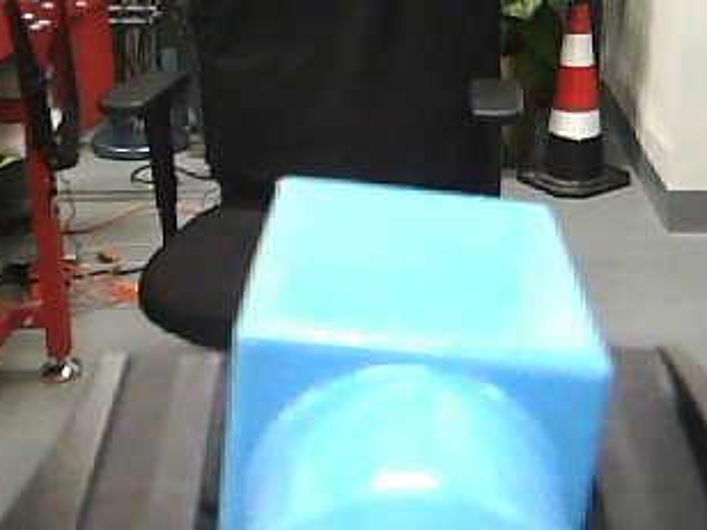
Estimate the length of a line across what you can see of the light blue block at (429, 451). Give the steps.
Actual size: about 2.8 cm
Opposite edges: (224, 443), (601, 459)
Size in pixels = sqrt((601 - 224)^2 + (459 - 443)^2) = 377 px
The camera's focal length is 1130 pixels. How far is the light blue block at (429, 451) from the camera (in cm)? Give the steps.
Distance = focal length * actual size / size in pixels = 1130 * 2.8 / 377 = 8.4 cm
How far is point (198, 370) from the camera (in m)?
0.101
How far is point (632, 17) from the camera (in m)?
3.204
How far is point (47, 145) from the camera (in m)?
2.031
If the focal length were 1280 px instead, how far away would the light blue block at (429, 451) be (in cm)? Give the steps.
Distance = focal length * actual size / size in pixels = 1280 * 2.8 / 377 = 9.5 cm
